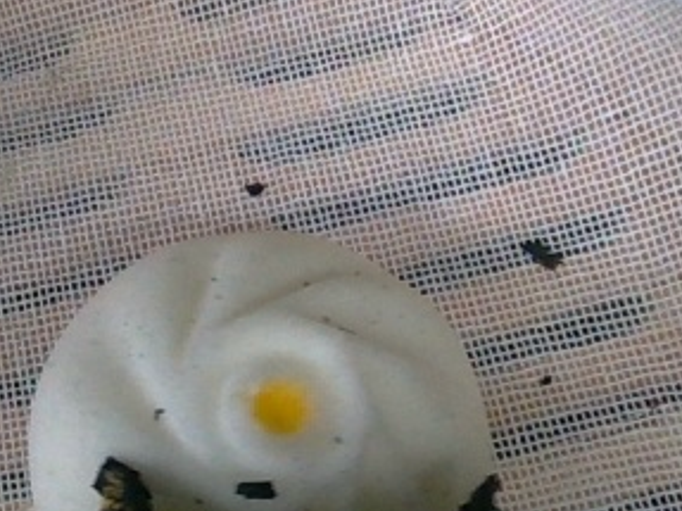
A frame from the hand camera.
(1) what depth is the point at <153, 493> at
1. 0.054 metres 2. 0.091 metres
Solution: 2
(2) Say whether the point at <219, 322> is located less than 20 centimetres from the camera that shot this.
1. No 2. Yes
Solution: 2
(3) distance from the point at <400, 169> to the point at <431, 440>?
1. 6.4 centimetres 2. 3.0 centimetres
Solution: 1
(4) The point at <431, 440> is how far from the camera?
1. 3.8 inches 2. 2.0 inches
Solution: 1
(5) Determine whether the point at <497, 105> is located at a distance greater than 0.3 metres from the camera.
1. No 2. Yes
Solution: 1
